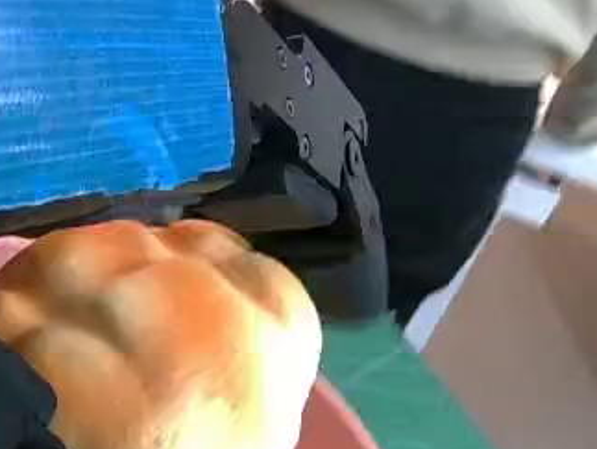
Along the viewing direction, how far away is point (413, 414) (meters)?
0.414 m.
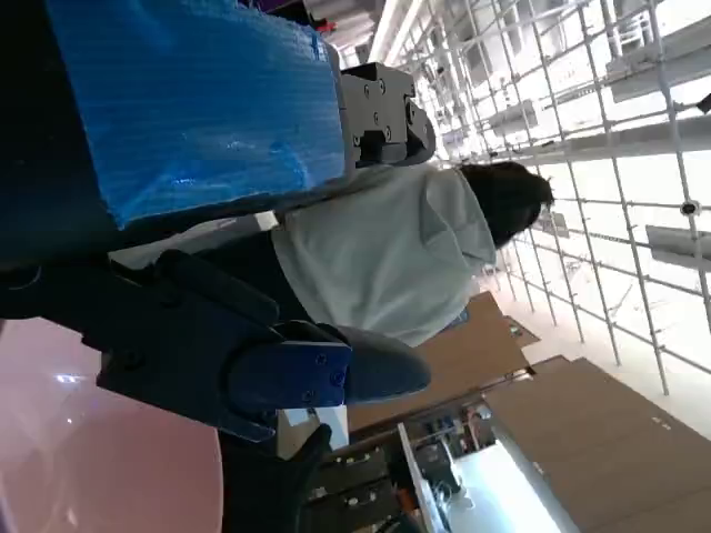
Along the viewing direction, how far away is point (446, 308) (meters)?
0.865 m.
